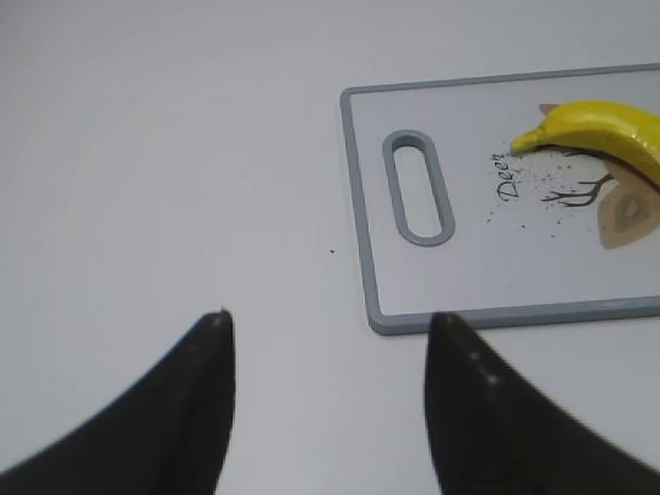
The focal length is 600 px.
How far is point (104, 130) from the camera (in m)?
0.495
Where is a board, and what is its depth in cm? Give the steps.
Location: (554, 234)
Endpoints: (354, 212), (654, 189)
Apparent span = √((654 − 354)² + (212 − 189)²) = 301 px
Physical span ≈ 20.5 cm
Depth = focal length × physical span ÷ apparent span = 600 × 20.5 ÷ 301 = 40.9 cm
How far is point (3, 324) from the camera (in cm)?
38.3
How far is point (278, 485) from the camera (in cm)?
31.4
